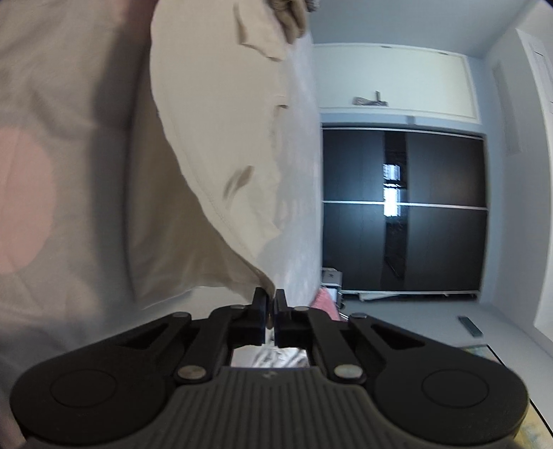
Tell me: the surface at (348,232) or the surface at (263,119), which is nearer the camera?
The surface at (263,119).
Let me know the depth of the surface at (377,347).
About 0.07 metres.
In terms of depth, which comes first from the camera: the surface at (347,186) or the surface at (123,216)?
The surface at (123,216).
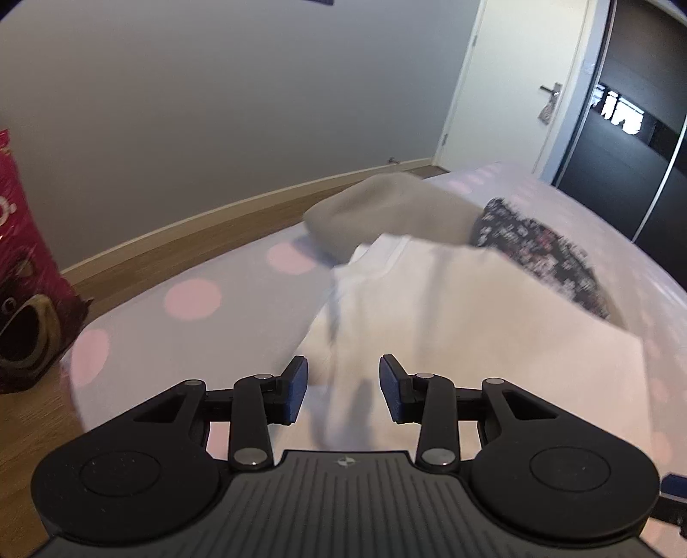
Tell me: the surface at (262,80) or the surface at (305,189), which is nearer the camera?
The surface at (262,80).
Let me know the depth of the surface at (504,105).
About 1.77 metres.
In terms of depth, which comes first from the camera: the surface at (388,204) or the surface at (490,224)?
The surface at (490,224).
